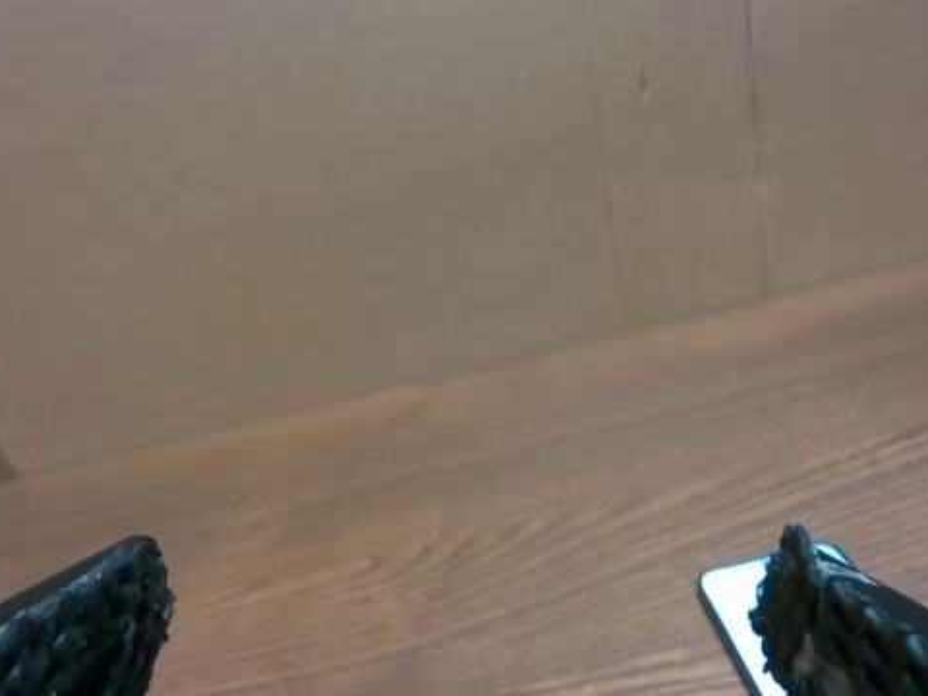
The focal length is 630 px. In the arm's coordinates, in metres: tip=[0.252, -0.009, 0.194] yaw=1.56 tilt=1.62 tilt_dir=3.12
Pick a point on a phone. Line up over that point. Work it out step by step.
Phone: at (729, 582)
Spot straight below the gripper: below the image
Offset right in the image ≈ 0.093 m
Offset up in the image ≈ 0.177 m
Image right, in the arm's axes = (cos(yaw), sin(yaw)) = (cos(1.56), sin(1.56)) = (0.011, 1.000)
Image up, in the arm's axes = (-sin(yaw), cos(yaw)) = (-1.000, 0.011)
Move = offset right * image right + offset up * image up = 0.093 * (0.011, 1.000) + 0.177 * (-1.000, 0.011) = (-0.176, 0.095) m
Target = tip + move = (0.252, -0.009) + (-0.176, 0.095) = (0.076, 0.086) m
Length of the move = sqrt((-0.176)^2 + 0.095^2) = 0.200 m
Lined up before the move (within 0.02 m)? 0.200 >= 0.02, so no
